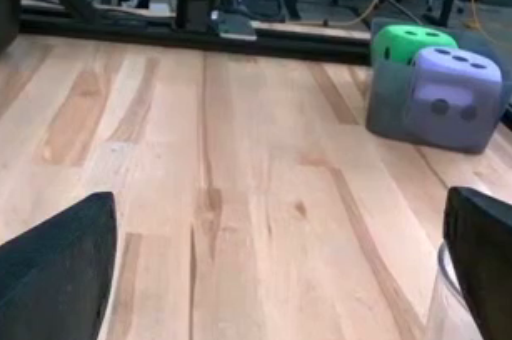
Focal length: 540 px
Depth to the purple die, please. I need it in cm. A rough figure will do.
Answer: around 53 centimeters
Hey, how wide's the purple die (cm)? A rough figure will do.
Answer: around 8 centimeters
